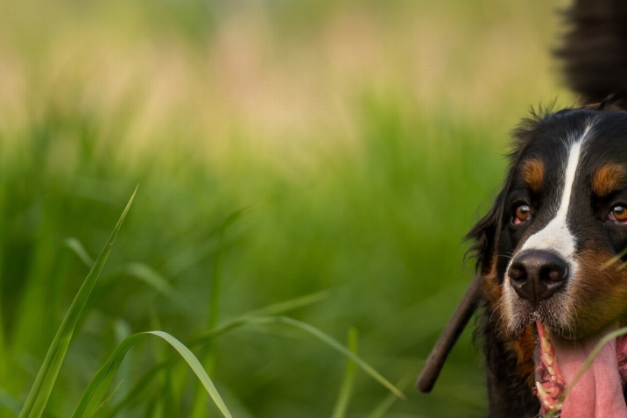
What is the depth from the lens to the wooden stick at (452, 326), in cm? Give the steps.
Edges: (481, 277), (419, 391)
Physical size across the view ≈ 25.2 cm
Apparent size = √((481 - 419)² + (391 - 277)²) = 130 px
Focal length ≈ 2670 px
Depth = focal length · physical size / apparent size = 2670 · 25.2 / 130 = 517.6 cm
